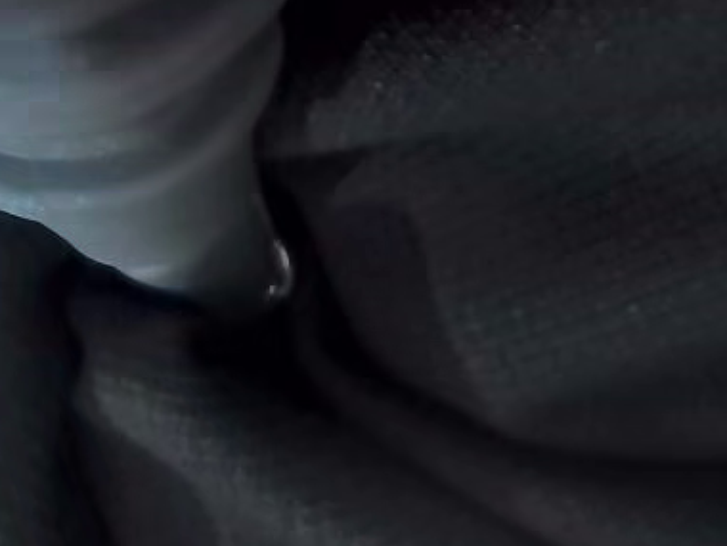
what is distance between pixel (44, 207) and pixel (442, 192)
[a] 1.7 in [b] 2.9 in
a

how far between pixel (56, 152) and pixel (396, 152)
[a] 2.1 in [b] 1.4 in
b

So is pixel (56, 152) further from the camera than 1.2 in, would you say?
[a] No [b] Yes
b

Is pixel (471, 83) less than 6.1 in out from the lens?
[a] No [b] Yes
b

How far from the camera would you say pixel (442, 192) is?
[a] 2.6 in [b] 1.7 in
a

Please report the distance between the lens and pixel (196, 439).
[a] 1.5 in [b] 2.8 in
b

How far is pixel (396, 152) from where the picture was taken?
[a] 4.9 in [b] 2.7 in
b

